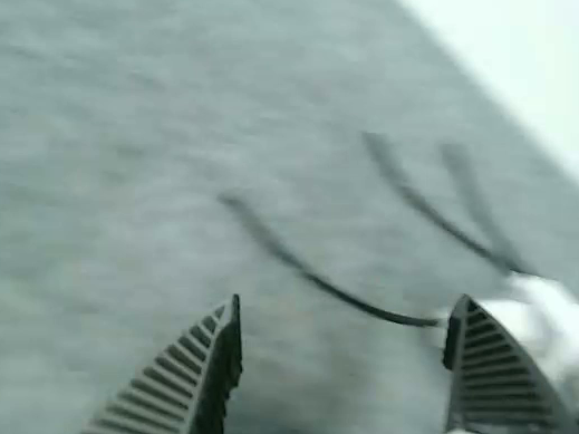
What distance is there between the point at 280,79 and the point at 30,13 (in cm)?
12.5

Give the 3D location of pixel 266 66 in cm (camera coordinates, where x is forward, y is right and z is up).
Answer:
(28.1, -1.3, 8.4)

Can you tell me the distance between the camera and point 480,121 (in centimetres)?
39.8

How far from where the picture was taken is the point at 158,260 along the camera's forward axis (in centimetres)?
19.4

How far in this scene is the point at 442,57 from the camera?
409 millimetres

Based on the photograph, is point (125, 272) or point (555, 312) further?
point (555, 312)

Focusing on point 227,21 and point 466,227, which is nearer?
point 227,21

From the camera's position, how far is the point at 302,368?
209mm

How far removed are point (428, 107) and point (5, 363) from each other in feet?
1.006

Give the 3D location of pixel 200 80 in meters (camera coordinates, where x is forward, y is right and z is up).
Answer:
(0.247, -0.044, 0.066)

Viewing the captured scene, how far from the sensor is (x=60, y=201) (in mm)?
183

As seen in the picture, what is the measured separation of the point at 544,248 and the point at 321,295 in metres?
0.224

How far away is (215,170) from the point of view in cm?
22.9

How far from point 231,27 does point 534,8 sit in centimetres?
25.3

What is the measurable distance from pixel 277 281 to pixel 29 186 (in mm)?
103

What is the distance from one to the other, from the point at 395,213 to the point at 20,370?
203 mm

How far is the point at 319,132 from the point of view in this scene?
0.283 metres

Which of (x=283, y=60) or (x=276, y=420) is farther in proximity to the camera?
(x=283, y=60)

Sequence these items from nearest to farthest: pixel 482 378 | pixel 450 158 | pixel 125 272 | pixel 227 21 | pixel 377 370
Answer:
1. pixel 482 378
2. pixel 125 272
3. pixel 377 370
4. pixel 227 21
5. pixel 450 158

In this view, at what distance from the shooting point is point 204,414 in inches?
3.41

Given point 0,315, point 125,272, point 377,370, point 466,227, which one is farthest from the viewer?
point 466,227

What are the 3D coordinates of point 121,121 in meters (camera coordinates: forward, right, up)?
(0.211, -0.070, 0.040)

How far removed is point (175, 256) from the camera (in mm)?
199
